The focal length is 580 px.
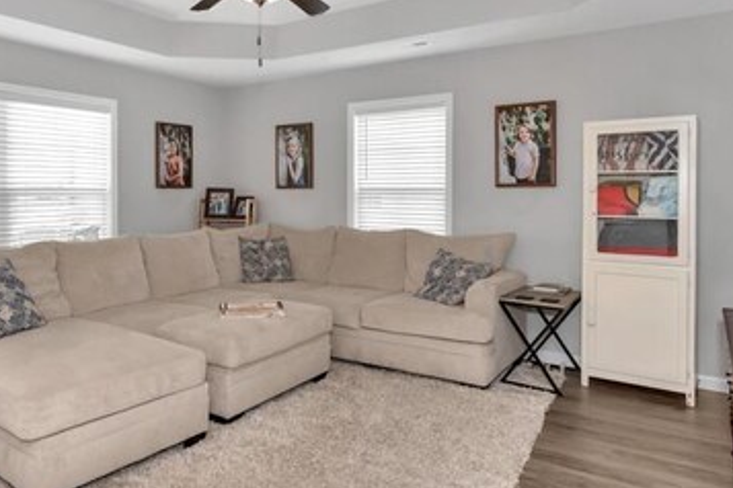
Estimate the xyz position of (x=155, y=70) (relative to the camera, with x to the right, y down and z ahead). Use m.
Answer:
(-2.00, -1.64, 5.18)

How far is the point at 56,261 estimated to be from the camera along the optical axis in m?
3.59

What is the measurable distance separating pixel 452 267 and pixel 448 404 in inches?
42.3

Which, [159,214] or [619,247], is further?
[159,214]

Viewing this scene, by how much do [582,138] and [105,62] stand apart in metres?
3.98

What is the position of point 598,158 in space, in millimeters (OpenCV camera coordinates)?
(1535, -583, 4066)

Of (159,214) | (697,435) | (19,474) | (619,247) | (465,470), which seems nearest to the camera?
(19,474)

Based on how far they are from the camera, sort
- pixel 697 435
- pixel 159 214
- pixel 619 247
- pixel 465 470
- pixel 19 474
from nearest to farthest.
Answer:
pixel 19 474
pixel 465 470
pixel 697 435
pixel 619 247
pixel 159 214

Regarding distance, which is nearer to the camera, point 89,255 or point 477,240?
point 89,255

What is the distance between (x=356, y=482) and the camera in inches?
105

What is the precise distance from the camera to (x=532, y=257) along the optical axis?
4.74 metres

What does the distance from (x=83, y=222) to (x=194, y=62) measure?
171cm

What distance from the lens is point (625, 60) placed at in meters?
4.28

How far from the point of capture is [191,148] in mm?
5768

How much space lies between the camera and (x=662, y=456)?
3123 millimetres

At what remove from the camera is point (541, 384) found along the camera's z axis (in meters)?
4.17

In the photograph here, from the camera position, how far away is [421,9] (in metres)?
4.25

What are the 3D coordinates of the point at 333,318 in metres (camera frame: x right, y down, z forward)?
(-0.27, 0.55, 4.34)

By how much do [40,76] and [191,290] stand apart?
2.12 meters

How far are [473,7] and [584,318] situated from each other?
229cm

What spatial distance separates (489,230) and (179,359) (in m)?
2.91

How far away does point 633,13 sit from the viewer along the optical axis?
3915 millimetres

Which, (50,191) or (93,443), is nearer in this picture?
(93,443)
